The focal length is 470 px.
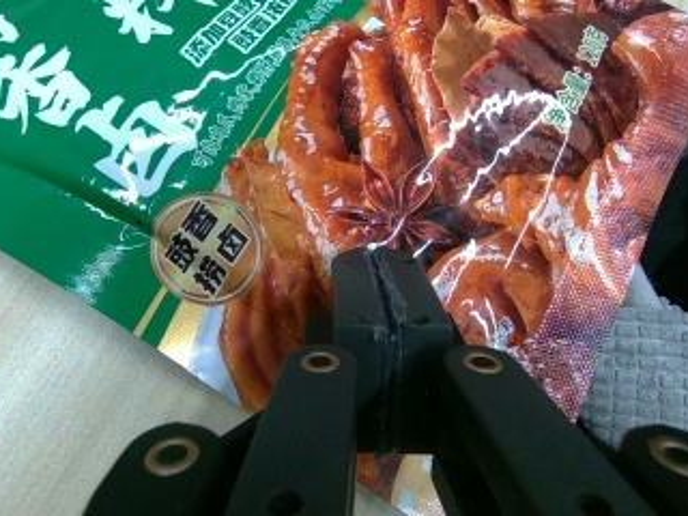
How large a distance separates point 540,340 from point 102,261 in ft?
0.339

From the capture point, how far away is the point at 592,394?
0.589 feet

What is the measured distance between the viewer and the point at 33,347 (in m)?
0.105

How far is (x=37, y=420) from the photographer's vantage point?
4.01 inches

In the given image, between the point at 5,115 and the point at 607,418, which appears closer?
the point at 5,115

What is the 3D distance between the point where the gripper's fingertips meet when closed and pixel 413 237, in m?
0.016

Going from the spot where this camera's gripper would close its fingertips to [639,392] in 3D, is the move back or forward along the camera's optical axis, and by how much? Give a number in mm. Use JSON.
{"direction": "forward", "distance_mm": 62}

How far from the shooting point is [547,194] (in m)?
0.120

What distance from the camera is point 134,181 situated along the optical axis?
0.107 metres

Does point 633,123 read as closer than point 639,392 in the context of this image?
Yes

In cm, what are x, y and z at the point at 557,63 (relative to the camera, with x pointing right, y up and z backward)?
(5.9, 5.4, -13.0)

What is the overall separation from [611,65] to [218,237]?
12.0 centimetres

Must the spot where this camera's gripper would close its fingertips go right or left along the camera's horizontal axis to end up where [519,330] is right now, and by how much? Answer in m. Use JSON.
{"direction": "right", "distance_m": 0.035}

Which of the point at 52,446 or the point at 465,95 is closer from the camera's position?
the point at 52,446

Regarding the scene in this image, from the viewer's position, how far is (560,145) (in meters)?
0.124

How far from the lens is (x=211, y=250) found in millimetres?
107

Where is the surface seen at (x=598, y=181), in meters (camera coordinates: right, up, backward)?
(0.067, 0.020, -0.124)

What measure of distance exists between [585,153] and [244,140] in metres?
0.089

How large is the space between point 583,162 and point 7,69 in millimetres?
147

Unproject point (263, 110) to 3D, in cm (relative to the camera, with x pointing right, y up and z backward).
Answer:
(-2.0, 3.6, -11.4)

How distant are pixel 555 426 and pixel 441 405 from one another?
0.019m

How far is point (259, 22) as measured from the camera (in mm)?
120

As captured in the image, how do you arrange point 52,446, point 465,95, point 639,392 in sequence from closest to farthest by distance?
point 52,446, point 465,95, point 639,392

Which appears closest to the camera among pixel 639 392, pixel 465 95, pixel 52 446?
pixel 52 446

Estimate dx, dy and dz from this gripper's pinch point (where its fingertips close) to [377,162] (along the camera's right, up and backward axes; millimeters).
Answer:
(2, 31, -1)

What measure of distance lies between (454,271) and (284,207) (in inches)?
1.71

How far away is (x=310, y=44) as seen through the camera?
0.391ft
